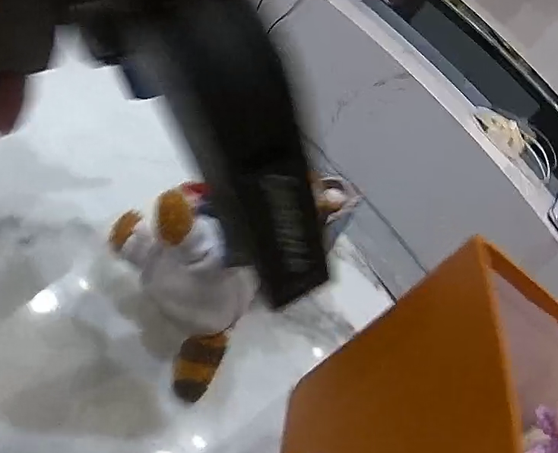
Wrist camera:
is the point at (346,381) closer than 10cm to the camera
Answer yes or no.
No.
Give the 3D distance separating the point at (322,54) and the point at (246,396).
Somewhere around 119.0cm.
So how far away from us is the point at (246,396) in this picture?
The point at (246,396) sits about 24.3cm away.
